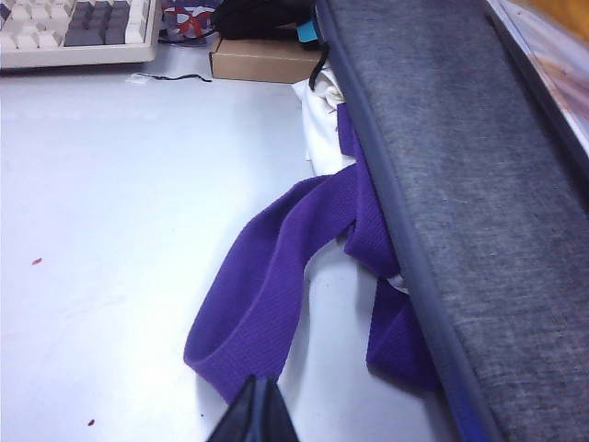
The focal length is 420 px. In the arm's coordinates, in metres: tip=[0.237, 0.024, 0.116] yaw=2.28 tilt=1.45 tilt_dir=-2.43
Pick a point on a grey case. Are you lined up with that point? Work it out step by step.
Grey case: pixel (469, 184)
Where the gripper would land if lowered vertically: below the image
Gap right in the image ≈ 0.092 m
Gap up in the image ≈ 0.125 m
Image right, in the arm's axes = (cos(yaw), sin(yaw)) = (cos(2.28), sin(2.28)) = (-0.651, 0.759)
Image up, in the arm's axes = (-sin(yaw), cos(yaw)) = (-0.759, -0.651)
Move = gap right · image right + gap up · image up = 0.092 · (-0.651, 0.759) + 0.125 · (-0.759, -0.651) = (-0.155, -0.012) m
Goal = tip + move = (0.237, 0.024) + (-0.155, -0.012) = (0.082, 0.012) m
Distance to move = √((-0.155)² + (-0.012)²) = 0.155 m
Lined up (within 0.02 m)? 0.155 ≥ 0.02, so no
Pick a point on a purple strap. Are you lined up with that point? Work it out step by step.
Purple strap: pixel (276, 286)
Where the gripper would land if lowered vertically: below the image
Gap right in the image ≈ -0.003 m
Gap up in the image ≈ 0.095 m
Image right, in the arm's axes = (cos(yaw), sin(yaw)) = (cos(2.28), sin(2.28)) = (-0.651, 0.759)
Image up, in the arm's axes = (-sin(yaw), cos(yaw)) = (-0.759, -0.651)
Move = gap right · image right + gap up · image up = -0.003 · (-0.651, 0.759) + 0.095 · (-0.759, -0.651) = (-0.070, -0.064) m
Goal = tip + move = (0.237, 0.024) + (-0.070, -0.064) = (0.167, -0.040) m
Distance to move = √((-0.070)² + (-0.064)²) = 0.095 m
Lined up (within 0.02 m)? 0.095 ≥ 0.02, so no
